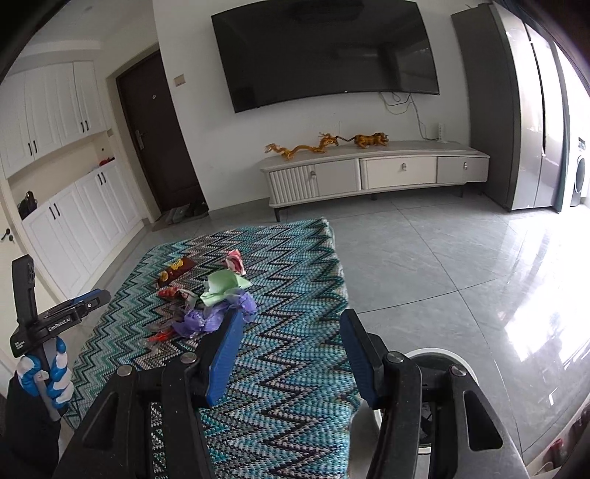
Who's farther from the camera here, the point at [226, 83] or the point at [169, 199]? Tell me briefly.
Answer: The point at [169, 199], by depth.
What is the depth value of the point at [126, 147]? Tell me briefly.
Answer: Depth: 1.82 metres.
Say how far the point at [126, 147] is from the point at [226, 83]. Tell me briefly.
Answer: Best guess: 1.54 metres.
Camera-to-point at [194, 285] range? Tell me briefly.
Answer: 0.43 metres or so.
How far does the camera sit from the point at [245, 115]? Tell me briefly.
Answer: Estimated at 1.35 metres.
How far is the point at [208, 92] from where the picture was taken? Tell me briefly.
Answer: Depth: 1.23 metres.
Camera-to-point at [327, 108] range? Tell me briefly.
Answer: Somewhere near 1.32 metres.
